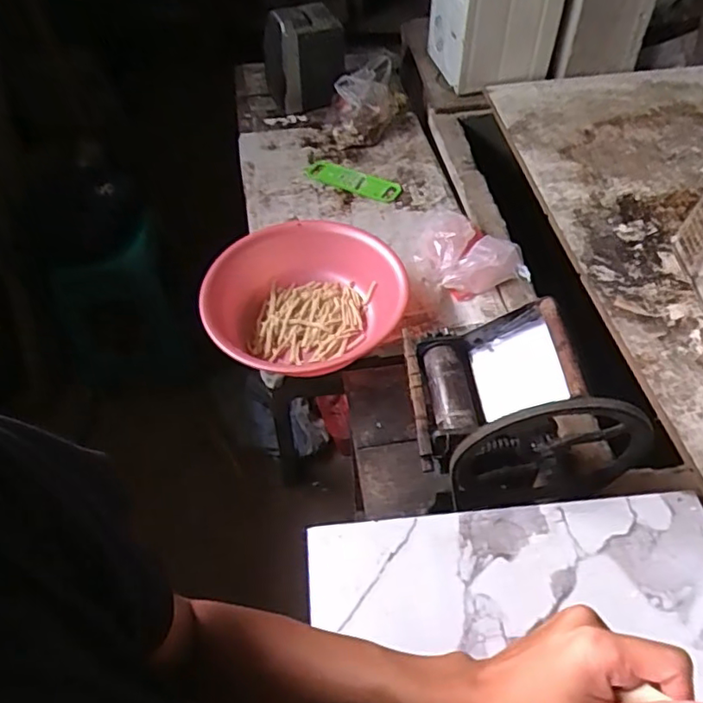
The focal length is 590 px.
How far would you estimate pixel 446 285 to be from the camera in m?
1.325

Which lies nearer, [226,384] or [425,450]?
[425,450]

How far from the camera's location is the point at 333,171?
1.631 metres

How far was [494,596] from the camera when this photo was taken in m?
0.678

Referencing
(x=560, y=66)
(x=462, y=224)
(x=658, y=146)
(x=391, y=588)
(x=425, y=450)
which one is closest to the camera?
(x=391, y=588)

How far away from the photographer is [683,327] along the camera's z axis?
1.202m

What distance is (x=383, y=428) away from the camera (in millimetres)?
1085

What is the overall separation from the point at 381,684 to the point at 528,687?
93 mm

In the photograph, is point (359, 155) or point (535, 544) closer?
point (535, 544)

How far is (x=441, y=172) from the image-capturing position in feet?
5.435

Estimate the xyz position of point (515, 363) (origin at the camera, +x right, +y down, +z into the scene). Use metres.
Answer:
(0.253, 0.018, 0.914)

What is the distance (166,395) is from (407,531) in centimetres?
123.2

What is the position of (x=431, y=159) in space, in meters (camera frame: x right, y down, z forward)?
(0.229, -0.550, 1.694)

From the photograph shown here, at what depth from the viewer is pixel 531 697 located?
1.057ft

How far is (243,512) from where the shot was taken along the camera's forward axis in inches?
66.25

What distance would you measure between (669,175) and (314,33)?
1052mm

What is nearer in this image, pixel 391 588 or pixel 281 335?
pixel 391 588

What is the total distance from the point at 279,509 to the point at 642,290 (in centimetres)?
108.4

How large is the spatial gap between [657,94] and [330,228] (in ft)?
3.879

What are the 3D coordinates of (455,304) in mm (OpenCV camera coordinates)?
(230, -104, 1308)

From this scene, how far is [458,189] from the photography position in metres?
1.596

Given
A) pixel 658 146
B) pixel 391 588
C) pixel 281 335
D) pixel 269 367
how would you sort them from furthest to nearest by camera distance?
pixel 658 146
pixel 281 335
pixel 269 367
pixel 391 588

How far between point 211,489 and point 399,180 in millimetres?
1035
